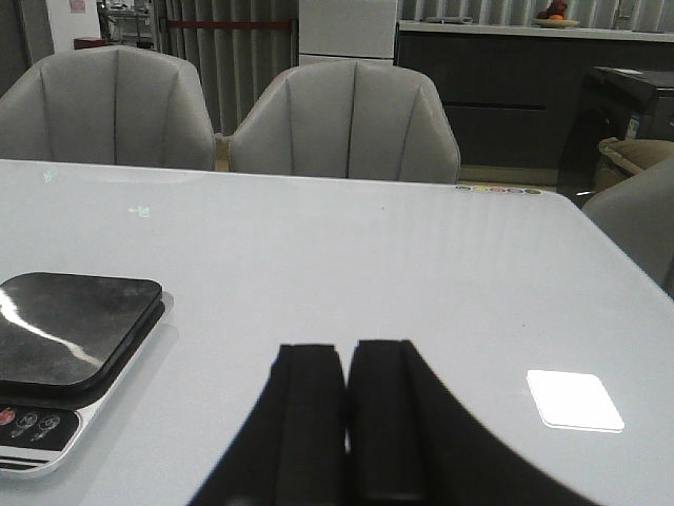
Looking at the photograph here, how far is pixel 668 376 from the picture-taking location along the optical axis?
1.382ft

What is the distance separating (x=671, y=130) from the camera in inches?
61.77

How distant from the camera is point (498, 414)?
0.375 metres

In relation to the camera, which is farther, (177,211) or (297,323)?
(177,211)

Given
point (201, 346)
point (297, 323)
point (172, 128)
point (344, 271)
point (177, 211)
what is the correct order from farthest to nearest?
point (172, 128) > point (177, 211) > point (344, 271) > point (297, 323) > point (201, 346)

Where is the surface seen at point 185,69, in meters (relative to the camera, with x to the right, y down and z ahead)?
(-0.326, -0.377, 1.147)

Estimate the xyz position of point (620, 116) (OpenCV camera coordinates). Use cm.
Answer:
(94.0, -40.6, 171.4)

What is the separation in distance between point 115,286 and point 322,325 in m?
0.182

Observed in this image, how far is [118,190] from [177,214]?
0.142 meters

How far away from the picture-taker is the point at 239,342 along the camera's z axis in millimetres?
441

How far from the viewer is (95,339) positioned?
375mm

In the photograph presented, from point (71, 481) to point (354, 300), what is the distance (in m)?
0.280

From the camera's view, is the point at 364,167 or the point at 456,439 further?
the point at 364,167

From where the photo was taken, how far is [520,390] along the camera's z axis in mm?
400

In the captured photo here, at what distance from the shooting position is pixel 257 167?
1090 millimetres

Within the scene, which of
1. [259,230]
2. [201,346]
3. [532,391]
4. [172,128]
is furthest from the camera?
[172,128]

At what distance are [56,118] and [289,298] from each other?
89.1 cm

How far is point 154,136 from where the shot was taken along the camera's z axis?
113.9cm

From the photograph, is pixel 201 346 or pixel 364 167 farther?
pixel 364 167

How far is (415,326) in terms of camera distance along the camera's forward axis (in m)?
0.474

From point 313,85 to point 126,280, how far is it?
2.571ft

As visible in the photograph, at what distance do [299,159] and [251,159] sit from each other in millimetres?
116

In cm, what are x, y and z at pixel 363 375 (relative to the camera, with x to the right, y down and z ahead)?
(0.6, 2.8, 10.7)
